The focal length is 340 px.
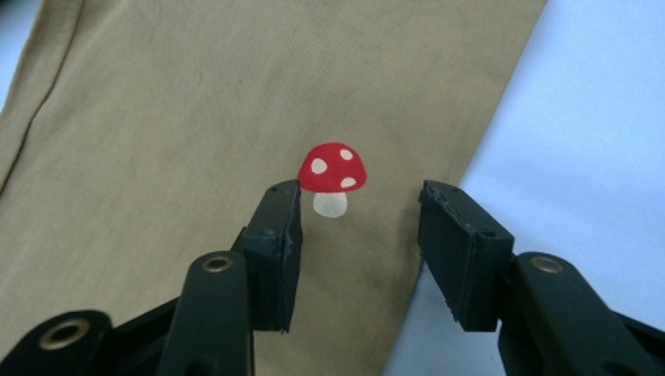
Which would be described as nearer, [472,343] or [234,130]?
[472,343]

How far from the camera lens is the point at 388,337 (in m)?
0.124

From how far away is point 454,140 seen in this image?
0.446 feet

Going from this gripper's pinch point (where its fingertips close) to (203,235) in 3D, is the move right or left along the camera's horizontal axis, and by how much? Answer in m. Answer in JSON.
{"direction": "left", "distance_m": 0.062}

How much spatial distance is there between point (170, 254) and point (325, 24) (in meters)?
0.123

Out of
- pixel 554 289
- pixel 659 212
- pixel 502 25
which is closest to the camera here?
pixel 554 289

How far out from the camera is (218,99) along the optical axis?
15.4 centimetres

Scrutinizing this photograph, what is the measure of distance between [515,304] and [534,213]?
65mm

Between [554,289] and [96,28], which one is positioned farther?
[96,28]

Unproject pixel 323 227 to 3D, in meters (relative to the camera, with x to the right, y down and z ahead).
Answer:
(-0.003, 0.016, 0.133)

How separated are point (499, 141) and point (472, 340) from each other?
0.241 ft

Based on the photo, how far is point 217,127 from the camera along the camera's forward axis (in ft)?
0.499

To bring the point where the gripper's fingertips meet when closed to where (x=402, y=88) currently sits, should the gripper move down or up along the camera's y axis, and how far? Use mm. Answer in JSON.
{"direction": "up", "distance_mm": 48}

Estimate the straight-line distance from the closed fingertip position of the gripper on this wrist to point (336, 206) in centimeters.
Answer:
2.2

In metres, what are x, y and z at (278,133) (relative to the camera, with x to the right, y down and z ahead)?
(-0.023, -0.023, 0.148)

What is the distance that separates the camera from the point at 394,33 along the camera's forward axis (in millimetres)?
152

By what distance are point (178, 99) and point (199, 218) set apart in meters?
0.057

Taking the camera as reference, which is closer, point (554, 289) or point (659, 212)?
point (554, 289)

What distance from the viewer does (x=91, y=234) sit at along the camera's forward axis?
0.479ft

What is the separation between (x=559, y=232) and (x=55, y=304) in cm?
19.8

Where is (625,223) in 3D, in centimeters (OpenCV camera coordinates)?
(10.2, 1.2, 11.8)

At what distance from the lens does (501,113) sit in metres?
0.133

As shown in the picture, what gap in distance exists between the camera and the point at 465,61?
14.5 centimetres

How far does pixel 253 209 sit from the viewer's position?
0.450 ft

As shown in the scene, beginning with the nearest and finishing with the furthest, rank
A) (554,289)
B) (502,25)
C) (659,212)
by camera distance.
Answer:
(554,289) < (659,212) < (502,25)

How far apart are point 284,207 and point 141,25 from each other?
13.9 cm

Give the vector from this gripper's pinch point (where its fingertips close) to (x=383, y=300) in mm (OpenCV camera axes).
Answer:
(11, 36, 15)
